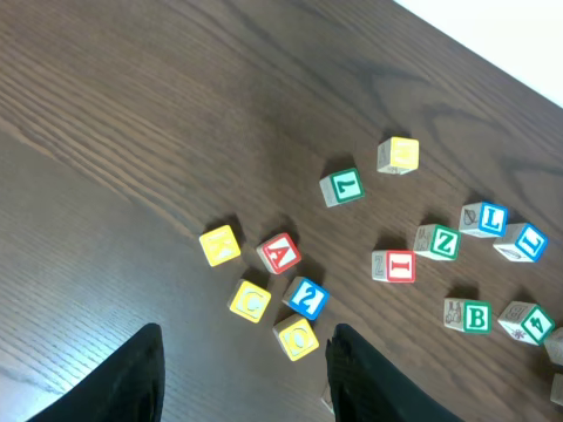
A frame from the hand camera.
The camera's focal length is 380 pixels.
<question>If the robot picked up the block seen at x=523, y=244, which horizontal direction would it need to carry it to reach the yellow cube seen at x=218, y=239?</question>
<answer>Left.</answer>
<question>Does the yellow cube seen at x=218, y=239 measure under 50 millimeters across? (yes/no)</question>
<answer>Yes.</answer>
